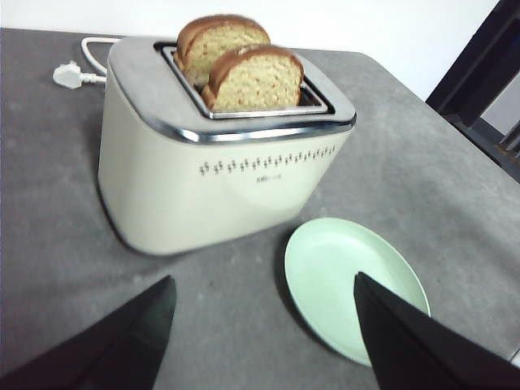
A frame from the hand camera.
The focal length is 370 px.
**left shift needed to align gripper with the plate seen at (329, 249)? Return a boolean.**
false

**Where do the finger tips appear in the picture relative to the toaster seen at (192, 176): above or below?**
below

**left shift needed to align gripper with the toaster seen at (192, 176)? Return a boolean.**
true

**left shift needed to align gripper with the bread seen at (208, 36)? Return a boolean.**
true

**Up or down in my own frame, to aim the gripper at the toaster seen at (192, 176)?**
down

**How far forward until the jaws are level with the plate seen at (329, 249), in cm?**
about 35.2 cm

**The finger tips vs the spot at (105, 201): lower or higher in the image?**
lower

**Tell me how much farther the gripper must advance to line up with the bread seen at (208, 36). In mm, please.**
about 271 mm

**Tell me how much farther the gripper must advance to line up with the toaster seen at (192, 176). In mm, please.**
about 198 mm

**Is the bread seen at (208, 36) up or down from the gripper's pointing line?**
up

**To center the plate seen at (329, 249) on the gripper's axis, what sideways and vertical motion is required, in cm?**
right: 8.7 cm and down: 18.1 cm

